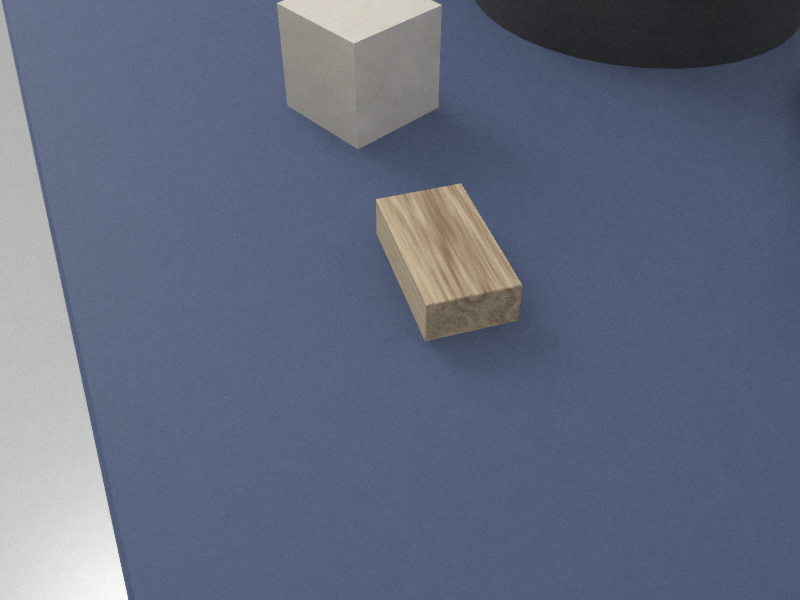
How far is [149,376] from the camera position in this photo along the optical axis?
291mm

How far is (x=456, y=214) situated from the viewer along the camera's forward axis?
32.6 cm

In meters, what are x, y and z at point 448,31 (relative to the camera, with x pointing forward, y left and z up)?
(0.473, -0.027, 0.148)

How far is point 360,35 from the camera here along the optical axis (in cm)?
35.9

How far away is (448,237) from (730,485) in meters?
0.128

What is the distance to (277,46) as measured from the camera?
1.510ft

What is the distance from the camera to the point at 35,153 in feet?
1.278

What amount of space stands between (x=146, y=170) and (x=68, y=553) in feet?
3.382

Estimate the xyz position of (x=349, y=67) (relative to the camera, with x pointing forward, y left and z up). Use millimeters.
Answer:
(364, 21, 99)

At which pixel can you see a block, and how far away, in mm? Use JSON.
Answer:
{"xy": [447, 262], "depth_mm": 306}

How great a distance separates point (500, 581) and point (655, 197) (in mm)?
193

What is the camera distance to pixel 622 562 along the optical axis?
24.2cm

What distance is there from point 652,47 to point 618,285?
6.75 inches

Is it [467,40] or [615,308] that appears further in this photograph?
[467,40]

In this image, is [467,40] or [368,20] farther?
[467,40]

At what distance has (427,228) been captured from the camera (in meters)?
0.320

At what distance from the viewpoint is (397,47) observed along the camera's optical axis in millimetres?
373

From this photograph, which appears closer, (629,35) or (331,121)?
(331,121)
